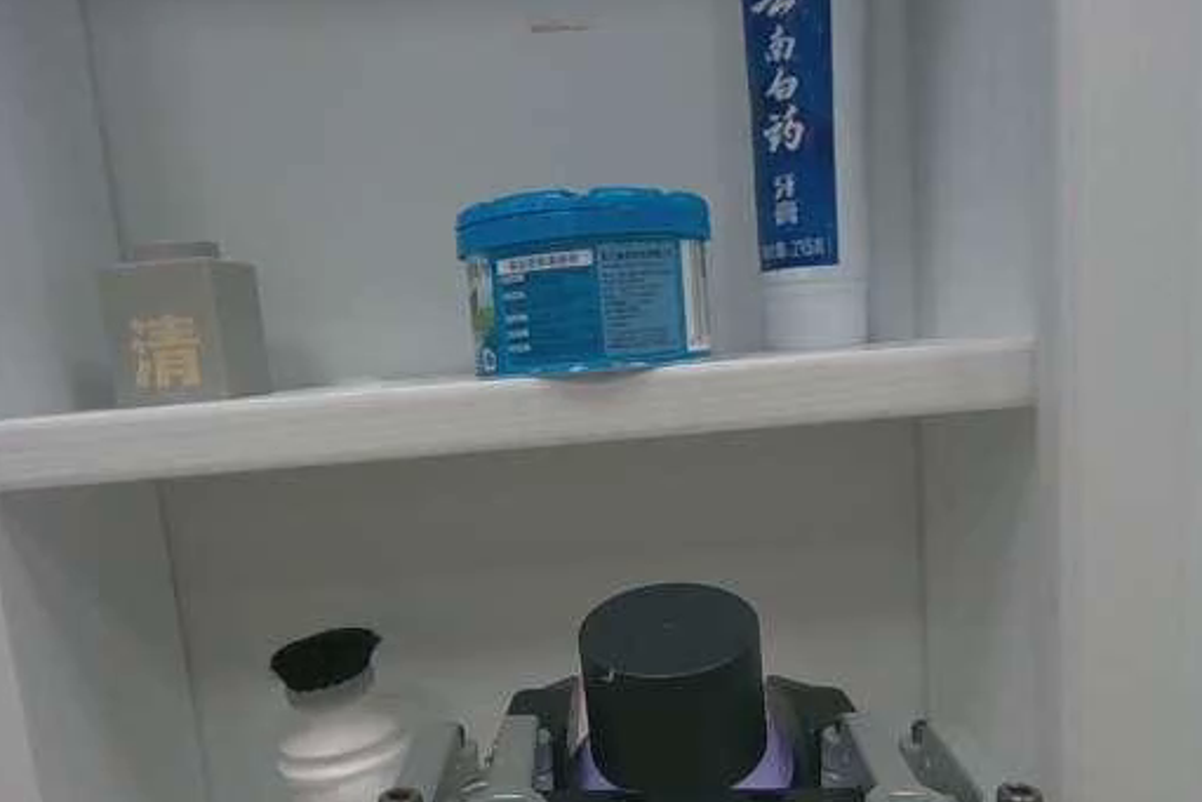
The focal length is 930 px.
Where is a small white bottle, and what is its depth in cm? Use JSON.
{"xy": [346, 744], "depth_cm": 27.3}
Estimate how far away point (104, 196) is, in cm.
27.7
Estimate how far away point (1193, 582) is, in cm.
22.6
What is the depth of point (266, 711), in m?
0.319
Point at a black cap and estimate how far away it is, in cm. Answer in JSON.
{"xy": [325, 659], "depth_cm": 27.8}
